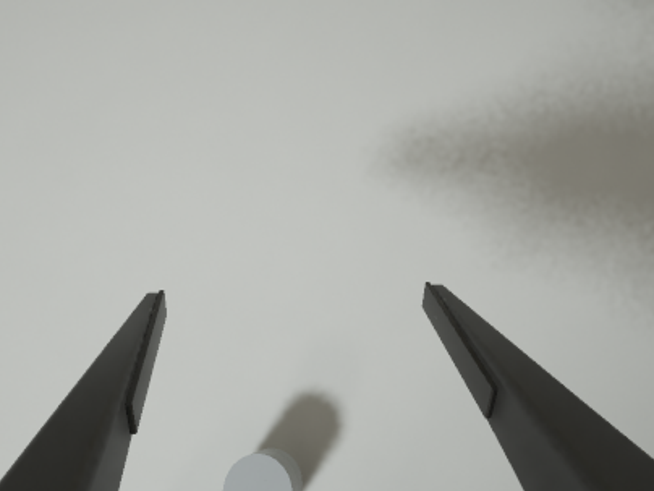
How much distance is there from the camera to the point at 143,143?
24.0cm

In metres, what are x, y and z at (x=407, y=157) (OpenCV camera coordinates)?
(0.035, -0.039, 0.226)

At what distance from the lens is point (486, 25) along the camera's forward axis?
244mm

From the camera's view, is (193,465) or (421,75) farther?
(421,75)

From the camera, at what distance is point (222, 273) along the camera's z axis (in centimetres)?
21.6

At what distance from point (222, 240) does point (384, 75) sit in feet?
0.363

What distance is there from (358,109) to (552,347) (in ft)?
0.425

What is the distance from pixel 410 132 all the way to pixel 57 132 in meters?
0.180

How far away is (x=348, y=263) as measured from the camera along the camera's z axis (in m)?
0.213

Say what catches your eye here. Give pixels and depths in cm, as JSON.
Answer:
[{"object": "cylinder", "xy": [263, 486], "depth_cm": 16.5}]

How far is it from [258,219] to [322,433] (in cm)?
9.3

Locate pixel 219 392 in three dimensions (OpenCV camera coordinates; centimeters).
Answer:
(-4.4, 6.0, 20.1)

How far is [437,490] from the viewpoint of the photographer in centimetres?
18.5

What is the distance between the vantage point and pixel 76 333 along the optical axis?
0.699ft

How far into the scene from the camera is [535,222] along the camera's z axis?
0.696ft

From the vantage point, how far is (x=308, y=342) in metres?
0.204
